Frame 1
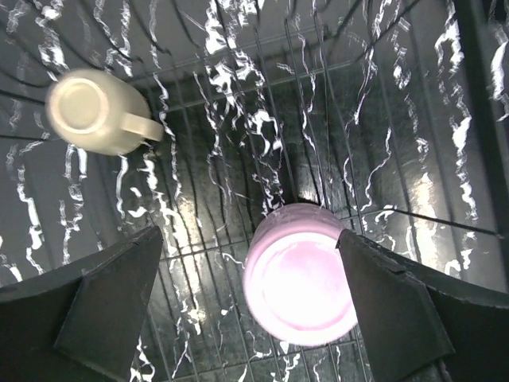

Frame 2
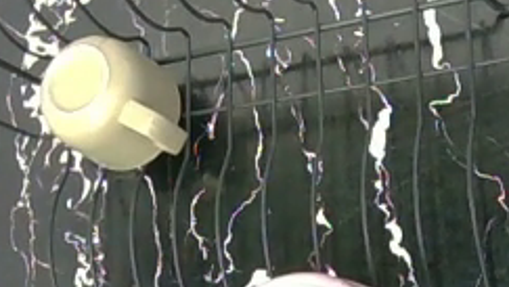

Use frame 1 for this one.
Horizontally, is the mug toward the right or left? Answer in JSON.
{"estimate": "left"}
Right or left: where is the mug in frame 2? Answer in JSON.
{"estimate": "left"}
